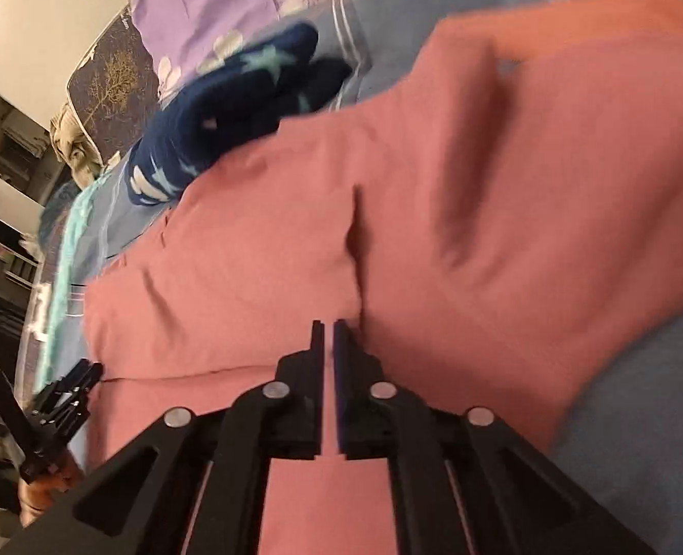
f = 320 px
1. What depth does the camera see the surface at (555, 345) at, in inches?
About 3.2 inches from the camera.
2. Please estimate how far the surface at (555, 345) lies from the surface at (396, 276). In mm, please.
roughly 65 millimeters
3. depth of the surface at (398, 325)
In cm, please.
Looks like 11.4 centimeters.
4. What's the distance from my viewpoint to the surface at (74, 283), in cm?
Estimated at 52.6 centimeters.
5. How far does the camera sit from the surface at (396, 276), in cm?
That's 12.1 centimeters.
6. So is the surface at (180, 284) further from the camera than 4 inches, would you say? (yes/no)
Yes.
